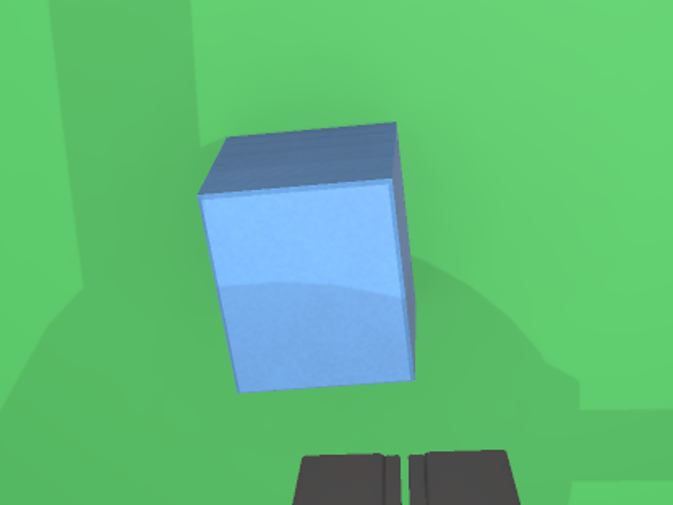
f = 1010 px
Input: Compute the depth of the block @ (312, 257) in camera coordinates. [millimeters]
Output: 141
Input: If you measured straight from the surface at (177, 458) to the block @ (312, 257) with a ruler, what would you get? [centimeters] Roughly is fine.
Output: 7
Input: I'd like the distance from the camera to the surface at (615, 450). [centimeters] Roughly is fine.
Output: 18
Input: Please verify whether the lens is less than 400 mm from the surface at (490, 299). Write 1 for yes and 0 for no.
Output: 1
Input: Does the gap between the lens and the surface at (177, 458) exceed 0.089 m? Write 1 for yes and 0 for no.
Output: 1
